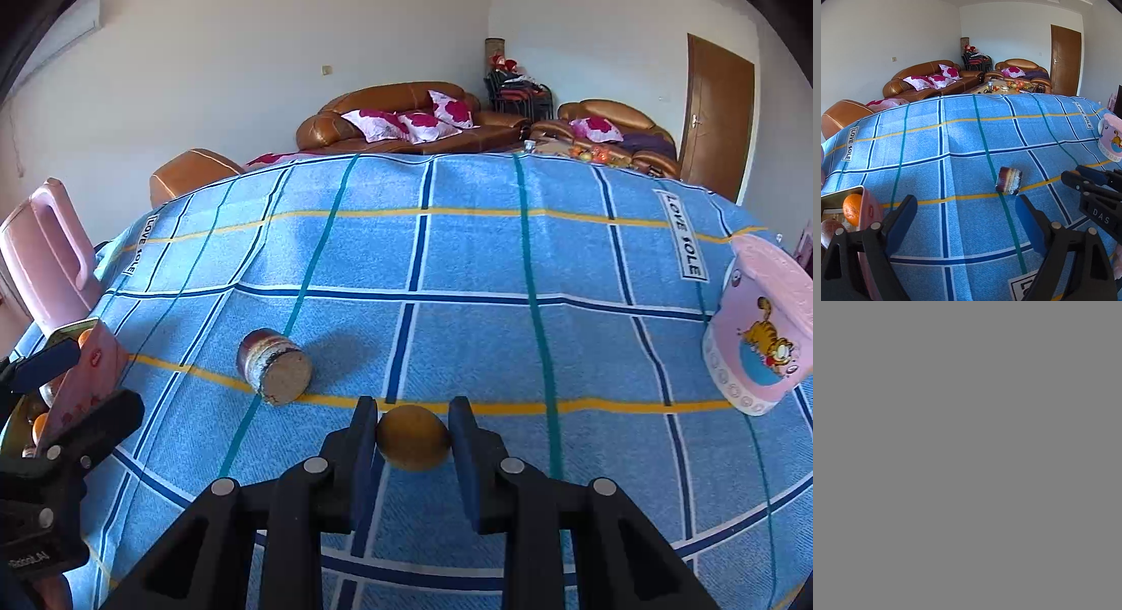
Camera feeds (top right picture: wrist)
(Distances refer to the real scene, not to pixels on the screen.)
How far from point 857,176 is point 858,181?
0.014 meters

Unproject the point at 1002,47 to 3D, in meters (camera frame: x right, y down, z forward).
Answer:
(0.891, -2.855, 3.093)

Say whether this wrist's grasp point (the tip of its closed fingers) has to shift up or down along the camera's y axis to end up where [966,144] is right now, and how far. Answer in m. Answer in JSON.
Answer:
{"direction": "up", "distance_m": 0.052}

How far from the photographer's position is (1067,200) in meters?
0.157

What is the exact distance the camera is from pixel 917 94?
1.694 meters

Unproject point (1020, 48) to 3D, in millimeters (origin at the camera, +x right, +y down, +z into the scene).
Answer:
(1337, -2789, 2923)

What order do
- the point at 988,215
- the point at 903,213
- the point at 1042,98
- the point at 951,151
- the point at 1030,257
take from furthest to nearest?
the point at 1042,98 → the point at 951,151 → the point at 988,215 → the point at 1030,257 → the point at 903,213

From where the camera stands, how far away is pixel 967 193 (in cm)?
17.9

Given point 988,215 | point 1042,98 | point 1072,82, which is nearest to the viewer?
point 988,215

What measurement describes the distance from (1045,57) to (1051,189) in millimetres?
4128

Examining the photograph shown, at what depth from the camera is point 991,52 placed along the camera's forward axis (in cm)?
330.1

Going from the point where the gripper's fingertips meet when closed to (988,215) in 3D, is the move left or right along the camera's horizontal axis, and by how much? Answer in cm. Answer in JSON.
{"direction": "right", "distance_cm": 2.6}

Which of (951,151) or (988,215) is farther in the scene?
(951,151)

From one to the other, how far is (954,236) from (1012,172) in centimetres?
10.2

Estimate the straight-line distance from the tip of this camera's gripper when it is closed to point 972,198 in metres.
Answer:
0.049

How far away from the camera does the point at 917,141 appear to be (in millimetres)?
257

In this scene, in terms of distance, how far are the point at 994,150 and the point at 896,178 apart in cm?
16.9

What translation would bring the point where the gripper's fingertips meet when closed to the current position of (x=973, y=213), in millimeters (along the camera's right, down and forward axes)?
(8, 33, 28)

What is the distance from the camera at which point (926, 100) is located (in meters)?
0.306

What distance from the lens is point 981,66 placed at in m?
3.208

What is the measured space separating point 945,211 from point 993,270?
92 mm

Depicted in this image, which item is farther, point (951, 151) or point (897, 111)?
point (897, 111)

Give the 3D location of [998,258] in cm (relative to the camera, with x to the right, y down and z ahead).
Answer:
(3.0, 11.0, 11.2)

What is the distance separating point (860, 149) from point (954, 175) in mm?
226

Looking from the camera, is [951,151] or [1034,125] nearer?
[951,151]

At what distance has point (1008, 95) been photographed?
32.2cm

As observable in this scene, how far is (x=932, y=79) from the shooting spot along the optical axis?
2129mm
